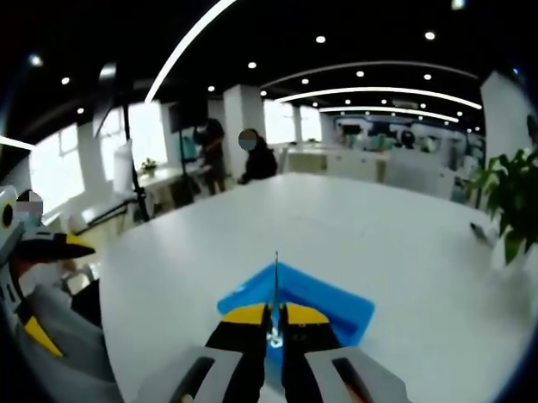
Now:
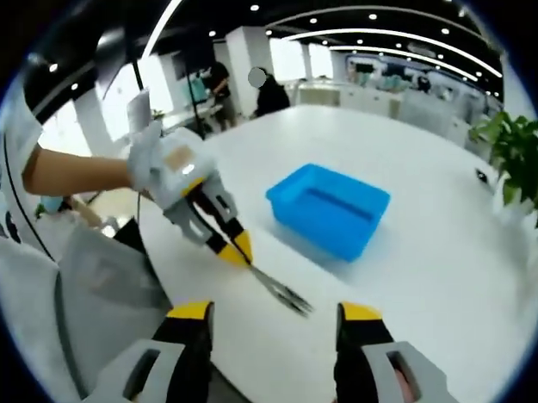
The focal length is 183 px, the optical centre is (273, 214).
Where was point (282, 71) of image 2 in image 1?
[273, 134]
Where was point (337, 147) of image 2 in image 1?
[318, 229]
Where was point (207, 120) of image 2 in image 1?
[195, 180]
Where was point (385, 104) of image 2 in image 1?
[372, 166]
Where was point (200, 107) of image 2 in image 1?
[189, 165]
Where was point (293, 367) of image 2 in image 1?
out of view
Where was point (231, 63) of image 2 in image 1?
[226, 121]
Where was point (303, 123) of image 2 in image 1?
[285, 196]
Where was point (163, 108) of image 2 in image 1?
[157, 159]
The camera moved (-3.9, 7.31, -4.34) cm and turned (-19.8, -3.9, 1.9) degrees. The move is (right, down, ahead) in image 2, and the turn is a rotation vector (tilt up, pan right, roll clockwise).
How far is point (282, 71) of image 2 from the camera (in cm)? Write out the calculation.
In image 1: (273, 134)
Lens distortion: too large to triangulate
Depth ~ 393.6 cm
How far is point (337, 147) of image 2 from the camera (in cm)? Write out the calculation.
In image 1: (318, 229)
Lens distortion: too large to triangulate
Depth ~ 50.9 cm
